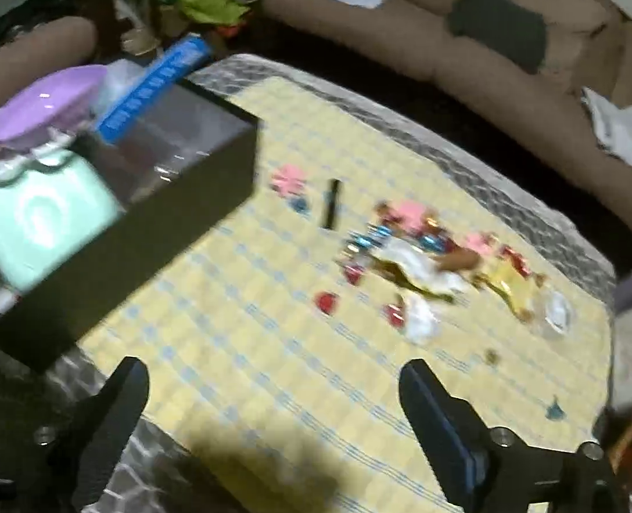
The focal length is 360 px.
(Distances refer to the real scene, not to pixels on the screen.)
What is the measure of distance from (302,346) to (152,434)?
6.46 inches

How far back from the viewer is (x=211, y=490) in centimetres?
24.7

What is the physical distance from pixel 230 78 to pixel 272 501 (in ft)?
2.042

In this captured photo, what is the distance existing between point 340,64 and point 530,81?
0.654 m

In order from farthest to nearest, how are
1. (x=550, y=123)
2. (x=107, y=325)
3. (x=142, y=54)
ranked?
(x=142, y=54) > (x=550, y=123) > (x=107, y=325)

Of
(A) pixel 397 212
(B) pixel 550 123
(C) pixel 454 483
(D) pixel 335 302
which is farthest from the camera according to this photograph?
(B) pixel 550 123

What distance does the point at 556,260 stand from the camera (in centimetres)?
48.7

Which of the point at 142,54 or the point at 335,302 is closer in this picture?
the point at 335,302

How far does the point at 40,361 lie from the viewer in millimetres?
230

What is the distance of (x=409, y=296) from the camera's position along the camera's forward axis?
39.2cm

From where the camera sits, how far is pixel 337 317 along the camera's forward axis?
36.2 cm

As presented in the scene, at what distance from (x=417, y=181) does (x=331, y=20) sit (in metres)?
0.771

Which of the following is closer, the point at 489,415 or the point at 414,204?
the point at 489,415

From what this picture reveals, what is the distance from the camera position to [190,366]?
0.997 feet

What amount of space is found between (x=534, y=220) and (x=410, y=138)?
252 mm

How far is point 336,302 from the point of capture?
1.220 ft

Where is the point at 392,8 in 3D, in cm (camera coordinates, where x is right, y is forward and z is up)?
(29.7, 102.8, 87.0)

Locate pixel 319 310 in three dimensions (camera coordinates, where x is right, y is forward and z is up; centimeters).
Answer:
(0.4, 36.3, -5.4)

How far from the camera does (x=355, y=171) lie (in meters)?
0.485

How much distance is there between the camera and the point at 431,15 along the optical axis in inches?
43.55

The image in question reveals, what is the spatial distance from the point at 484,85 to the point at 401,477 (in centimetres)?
103.5

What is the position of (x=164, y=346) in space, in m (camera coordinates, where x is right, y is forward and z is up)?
(-0.141, 0.308, -0.084)
